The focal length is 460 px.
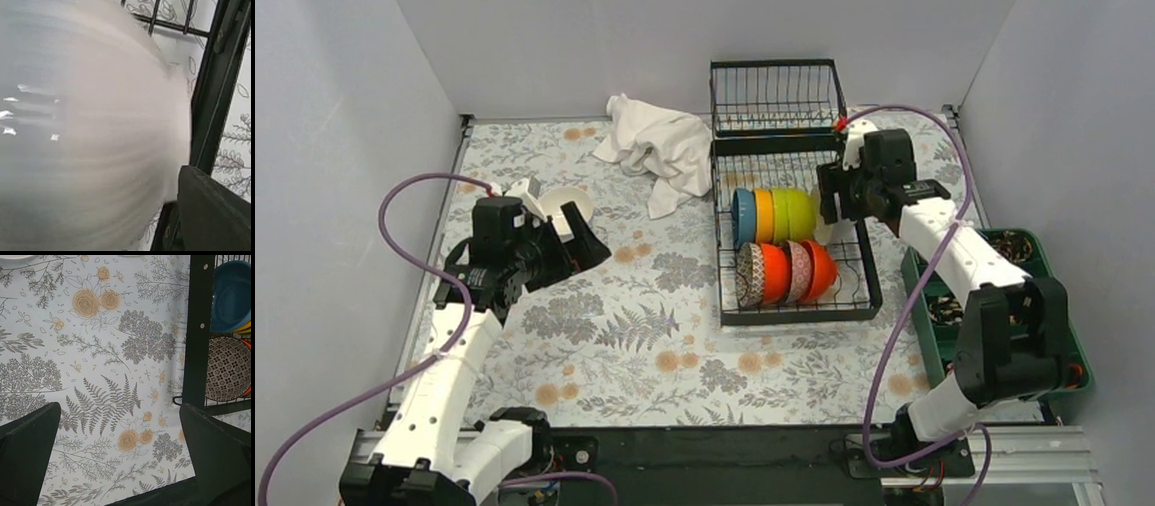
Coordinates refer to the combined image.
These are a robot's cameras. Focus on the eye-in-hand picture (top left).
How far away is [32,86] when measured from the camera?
0.357 ft

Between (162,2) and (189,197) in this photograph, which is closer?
(189,197)

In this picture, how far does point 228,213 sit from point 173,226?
121mm

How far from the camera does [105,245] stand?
0.13 meters

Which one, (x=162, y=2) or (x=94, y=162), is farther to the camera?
(x=162, y=2)

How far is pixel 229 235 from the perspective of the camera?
0.323ft

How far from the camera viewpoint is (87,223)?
122 mm

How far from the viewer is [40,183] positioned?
0.367ft

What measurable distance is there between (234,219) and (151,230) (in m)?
0.18

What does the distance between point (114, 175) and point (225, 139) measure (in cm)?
16.9

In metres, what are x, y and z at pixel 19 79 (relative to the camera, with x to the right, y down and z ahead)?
(-0.025, -0.011, 0.108)

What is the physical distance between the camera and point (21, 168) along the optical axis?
0.11m

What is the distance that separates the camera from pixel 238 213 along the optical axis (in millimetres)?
104

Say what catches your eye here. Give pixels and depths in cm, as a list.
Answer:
- white bowl (79, 139): 11.3 cm

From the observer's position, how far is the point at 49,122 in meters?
0.11

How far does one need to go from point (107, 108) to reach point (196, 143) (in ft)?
0.37

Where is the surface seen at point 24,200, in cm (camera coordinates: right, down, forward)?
(-2.5, 1.8, 11.3)
